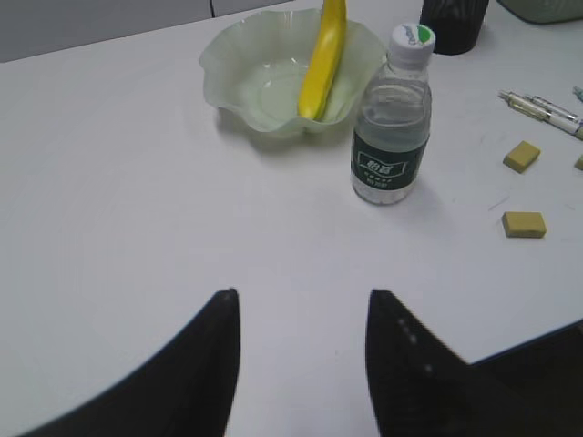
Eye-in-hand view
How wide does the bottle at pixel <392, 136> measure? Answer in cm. 5.9
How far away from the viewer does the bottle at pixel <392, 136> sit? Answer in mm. 366
